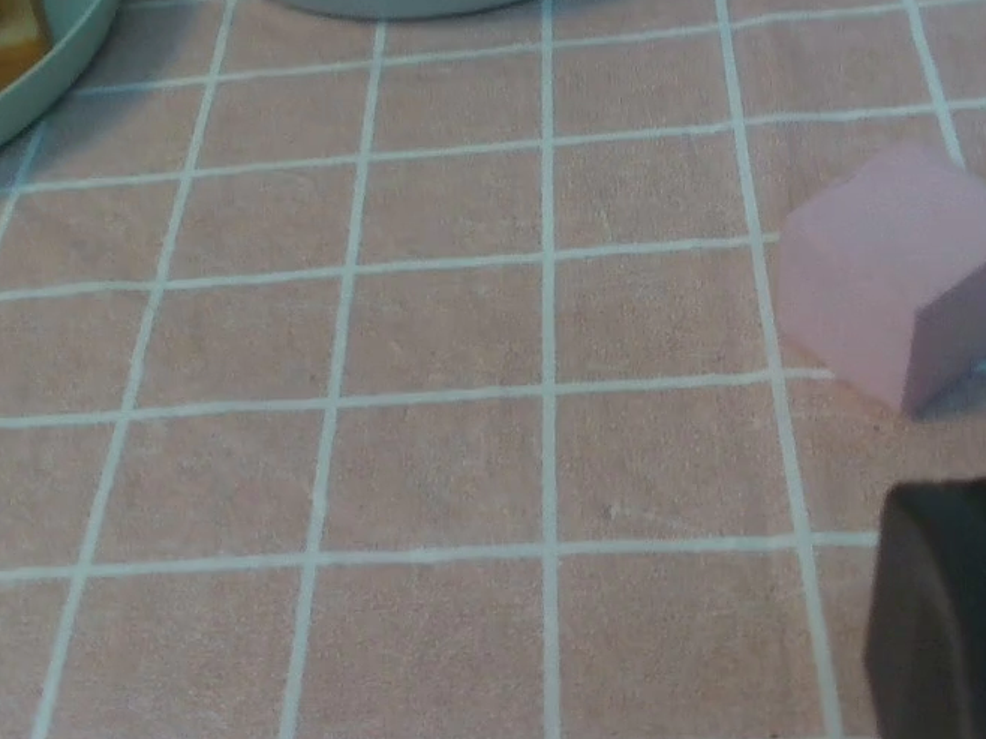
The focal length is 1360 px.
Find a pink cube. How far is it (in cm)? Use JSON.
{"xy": [905, 257], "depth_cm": 25.3}
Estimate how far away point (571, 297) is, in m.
0.31
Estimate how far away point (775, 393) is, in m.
0.28
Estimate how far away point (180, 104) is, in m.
0.38
